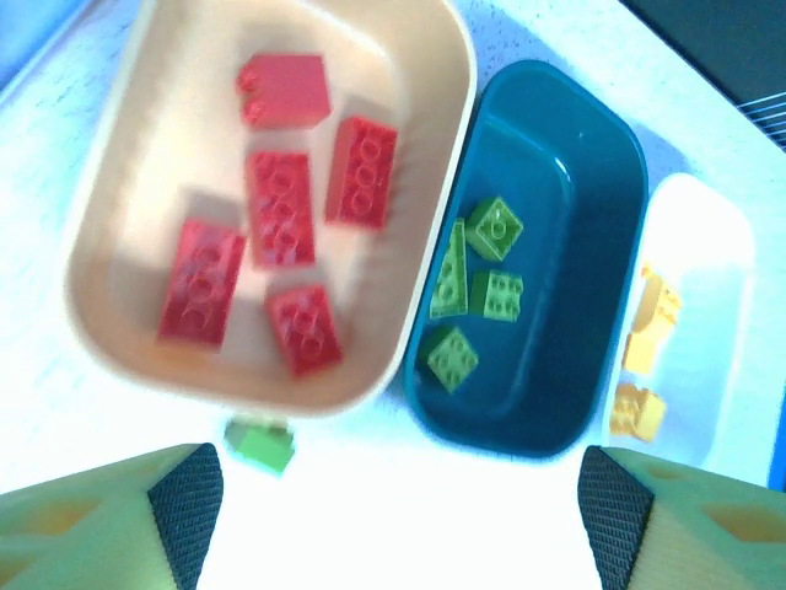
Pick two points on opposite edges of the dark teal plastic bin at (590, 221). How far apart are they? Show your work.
Actual size ≈ 24.1 cm
Edge pixels: (487, 450), (580, 87)
Size in pixels = √((580 − 487)² + (450 − 87)²) = 375 px
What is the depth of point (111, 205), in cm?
23.5
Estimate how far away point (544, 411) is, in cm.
35.2
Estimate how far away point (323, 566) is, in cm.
31.2
